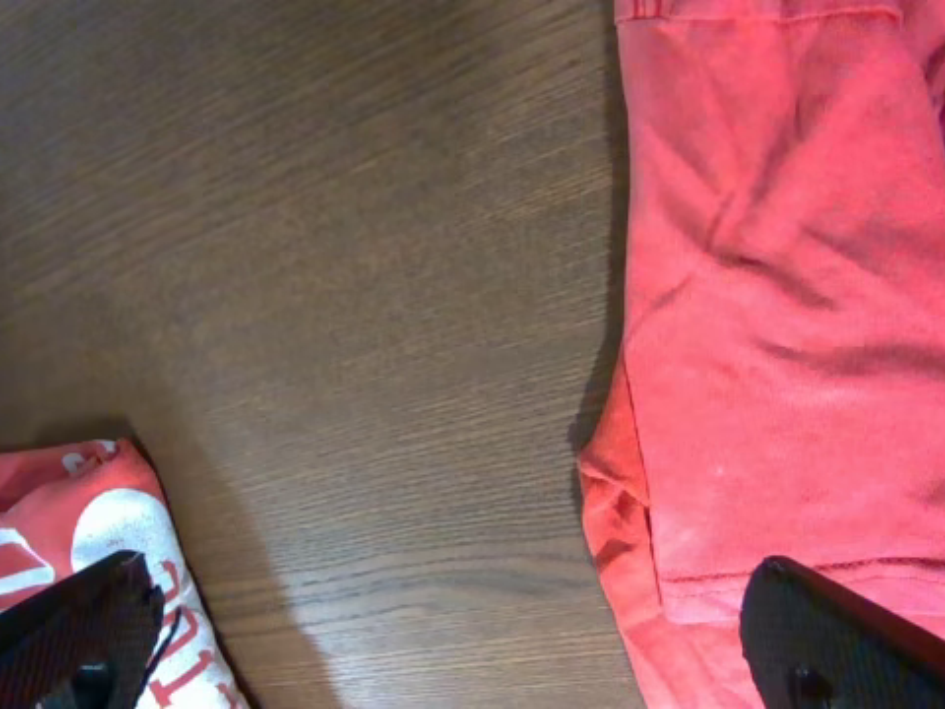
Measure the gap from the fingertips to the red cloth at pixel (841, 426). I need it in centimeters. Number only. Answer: 15.3
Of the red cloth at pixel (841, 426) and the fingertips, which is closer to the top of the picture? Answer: the red cloth at pixel (841, 426)
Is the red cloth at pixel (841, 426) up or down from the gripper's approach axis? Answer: down
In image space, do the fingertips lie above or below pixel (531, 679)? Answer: above
